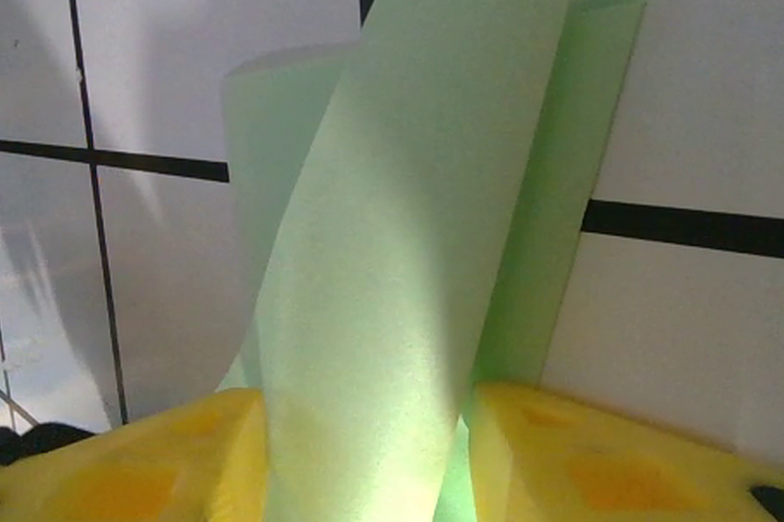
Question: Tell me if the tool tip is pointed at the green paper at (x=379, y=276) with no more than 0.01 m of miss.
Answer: no

